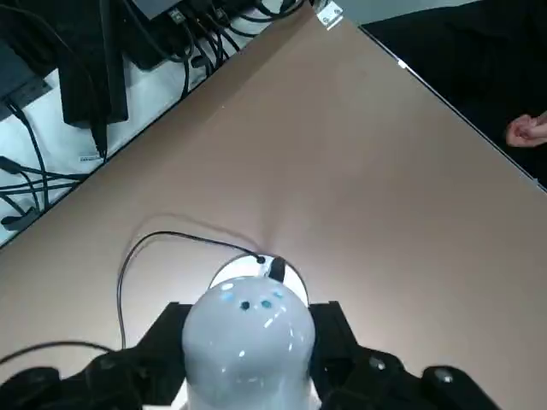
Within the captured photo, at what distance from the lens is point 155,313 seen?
44.3 centimetres

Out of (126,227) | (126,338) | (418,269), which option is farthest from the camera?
(418,269)

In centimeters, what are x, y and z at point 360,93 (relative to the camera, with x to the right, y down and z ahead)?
(14.1, -19.4, 55.4)

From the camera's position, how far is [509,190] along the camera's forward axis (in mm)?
546

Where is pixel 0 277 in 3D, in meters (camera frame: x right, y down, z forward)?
(-0.363, 0.090, 0.432)

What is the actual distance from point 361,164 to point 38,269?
485mm

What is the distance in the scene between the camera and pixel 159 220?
471 millimetres

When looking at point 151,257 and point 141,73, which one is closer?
point 151,257

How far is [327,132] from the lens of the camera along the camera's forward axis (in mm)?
532

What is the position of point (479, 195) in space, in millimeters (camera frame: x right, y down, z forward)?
(334, -22, 538)

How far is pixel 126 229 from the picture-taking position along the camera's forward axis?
46.3 centimetres

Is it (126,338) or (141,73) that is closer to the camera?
(126,338)

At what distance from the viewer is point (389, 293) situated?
486mm

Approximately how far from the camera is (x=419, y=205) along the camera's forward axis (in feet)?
1.712

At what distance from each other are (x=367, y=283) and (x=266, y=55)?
40.2 cm

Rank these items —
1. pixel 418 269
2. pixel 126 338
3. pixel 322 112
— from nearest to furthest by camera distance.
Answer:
pixel 126 338 < pixel 418 269 < pixel 322 112

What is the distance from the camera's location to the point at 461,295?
1.635ft

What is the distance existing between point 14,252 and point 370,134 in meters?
0.546

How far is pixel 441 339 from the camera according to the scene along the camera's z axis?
18.88 inches

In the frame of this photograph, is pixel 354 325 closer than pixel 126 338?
No

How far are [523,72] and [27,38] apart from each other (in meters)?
0.998

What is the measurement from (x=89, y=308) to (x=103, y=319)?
0.081ft

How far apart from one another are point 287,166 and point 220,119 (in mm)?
128
